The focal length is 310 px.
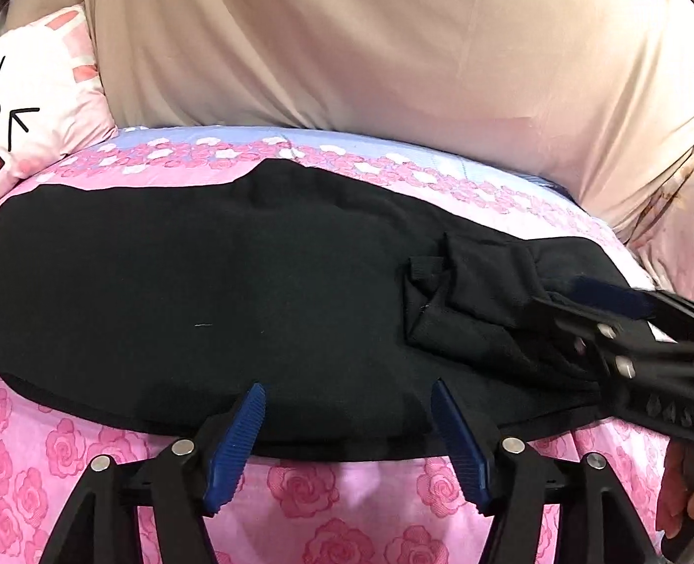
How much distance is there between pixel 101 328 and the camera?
0.12 m

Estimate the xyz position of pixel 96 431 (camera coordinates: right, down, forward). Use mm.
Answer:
(-123, 70, 98)

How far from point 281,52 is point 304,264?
39.9cm

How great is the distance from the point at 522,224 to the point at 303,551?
18.17 inches

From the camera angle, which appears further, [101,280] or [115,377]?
[101,280]

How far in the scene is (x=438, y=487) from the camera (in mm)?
117

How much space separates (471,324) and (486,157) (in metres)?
0.51

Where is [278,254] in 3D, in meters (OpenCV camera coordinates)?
(-0.041, -0.017, 0.180)

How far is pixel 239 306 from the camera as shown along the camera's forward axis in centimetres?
15.0

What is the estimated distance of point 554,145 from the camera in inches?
18.93

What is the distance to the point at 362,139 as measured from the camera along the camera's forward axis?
48.8 centimetres

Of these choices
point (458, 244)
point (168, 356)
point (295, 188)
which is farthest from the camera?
point (295, 188)

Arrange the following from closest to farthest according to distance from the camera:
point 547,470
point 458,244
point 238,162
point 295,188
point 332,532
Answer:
point 547,470, point 332,532, point 458,244, point 295,188, point 238,162

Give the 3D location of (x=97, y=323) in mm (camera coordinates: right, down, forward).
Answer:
(-134, 19, 124)

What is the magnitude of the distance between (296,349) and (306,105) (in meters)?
0.46

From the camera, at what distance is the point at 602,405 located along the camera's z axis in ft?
0.52

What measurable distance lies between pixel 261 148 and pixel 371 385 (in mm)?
377

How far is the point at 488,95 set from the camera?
1.308 feet

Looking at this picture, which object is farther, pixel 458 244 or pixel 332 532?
pixel 458 244

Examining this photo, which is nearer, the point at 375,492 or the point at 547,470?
the point at 547,470

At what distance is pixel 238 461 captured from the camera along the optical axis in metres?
0.08

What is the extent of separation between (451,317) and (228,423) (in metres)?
0.13

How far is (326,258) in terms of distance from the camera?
188 mm
